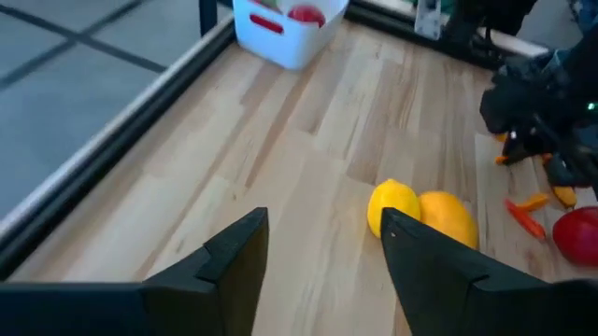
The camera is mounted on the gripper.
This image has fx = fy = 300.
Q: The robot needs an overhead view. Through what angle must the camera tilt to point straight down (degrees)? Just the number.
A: 38
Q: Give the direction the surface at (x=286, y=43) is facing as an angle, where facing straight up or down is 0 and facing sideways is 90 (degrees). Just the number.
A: 87
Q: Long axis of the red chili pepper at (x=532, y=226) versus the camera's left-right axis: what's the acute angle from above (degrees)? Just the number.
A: 60
